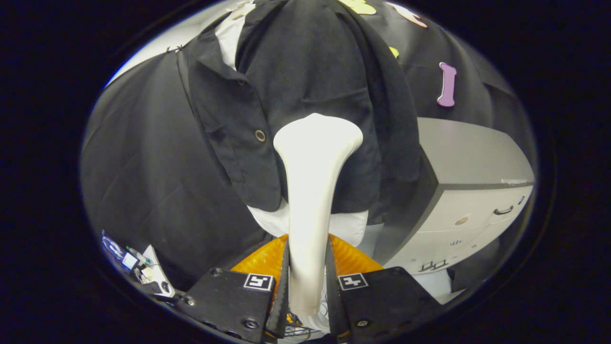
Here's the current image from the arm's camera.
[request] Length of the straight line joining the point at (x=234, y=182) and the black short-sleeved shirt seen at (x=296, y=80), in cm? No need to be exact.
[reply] 29 centimetres
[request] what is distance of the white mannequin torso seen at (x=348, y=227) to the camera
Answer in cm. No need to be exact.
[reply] 30 centimetres
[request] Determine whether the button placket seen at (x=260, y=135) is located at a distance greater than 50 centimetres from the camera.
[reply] no
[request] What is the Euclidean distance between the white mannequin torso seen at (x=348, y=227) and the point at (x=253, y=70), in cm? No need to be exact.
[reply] 38 centimetres
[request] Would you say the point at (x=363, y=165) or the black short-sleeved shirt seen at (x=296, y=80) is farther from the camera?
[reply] the point at (x=363, y=165)
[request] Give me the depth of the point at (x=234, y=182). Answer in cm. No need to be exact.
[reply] 34 centimetres
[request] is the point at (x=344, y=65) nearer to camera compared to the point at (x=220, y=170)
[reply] yes
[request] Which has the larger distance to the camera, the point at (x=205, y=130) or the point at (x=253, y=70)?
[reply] the point at (x=205, y=130)
